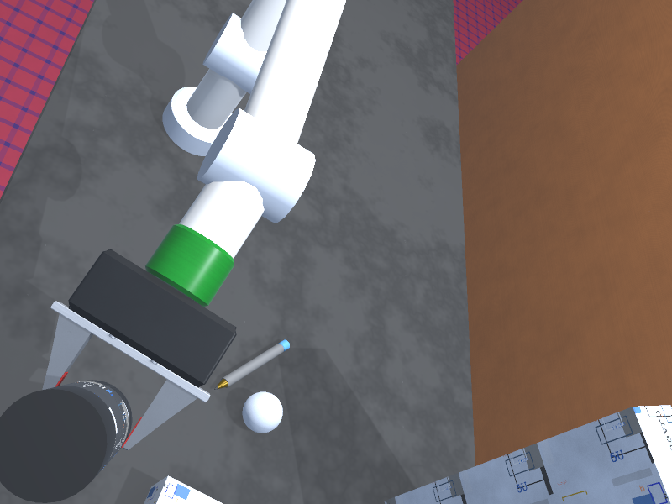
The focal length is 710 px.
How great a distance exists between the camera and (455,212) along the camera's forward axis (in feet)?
3.55

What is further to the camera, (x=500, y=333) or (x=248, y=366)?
(x=500, y=333)

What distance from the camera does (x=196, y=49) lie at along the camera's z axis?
930 mm

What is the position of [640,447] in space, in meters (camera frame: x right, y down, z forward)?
(0.227, 0.146, 0.528)

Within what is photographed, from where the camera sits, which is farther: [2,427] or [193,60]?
[193,60]

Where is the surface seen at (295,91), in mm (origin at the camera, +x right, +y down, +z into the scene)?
(-32, -124, 547)

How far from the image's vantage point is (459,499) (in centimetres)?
66.8

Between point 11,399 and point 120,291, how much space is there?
0.18 m

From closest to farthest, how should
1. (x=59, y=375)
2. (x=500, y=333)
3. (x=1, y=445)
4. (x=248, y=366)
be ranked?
(x=1, y=445), (x=59, y=375), (x=248, y=366), (x=500, y=333)

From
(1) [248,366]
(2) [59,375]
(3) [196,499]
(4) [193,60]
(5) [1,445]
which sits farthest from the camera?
(4) [193,60]

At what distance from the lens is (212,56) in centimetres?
73.4

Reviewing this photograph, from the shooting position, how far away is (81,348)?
50.0cm

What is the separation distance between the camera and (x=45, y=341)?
2.077ft

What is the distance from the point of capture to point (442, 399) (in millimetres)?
876

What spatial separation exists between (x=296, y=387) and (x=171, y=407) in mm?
273

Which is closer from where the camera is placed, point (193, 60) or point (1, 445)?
point (1, 445)

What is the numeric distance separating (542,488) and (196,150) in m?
0.52

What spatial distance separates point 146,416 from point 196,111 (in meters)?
0.41

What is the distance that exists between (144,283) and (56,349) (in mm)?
75

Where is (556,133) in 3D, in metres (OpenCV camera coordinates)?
(0.474, -0.256, 1.523)

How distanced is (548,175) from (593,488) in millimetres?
1023

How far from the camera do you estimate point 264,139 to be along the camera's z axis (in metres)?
0.52

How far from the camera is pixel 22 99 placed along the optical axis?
1513 millimetres
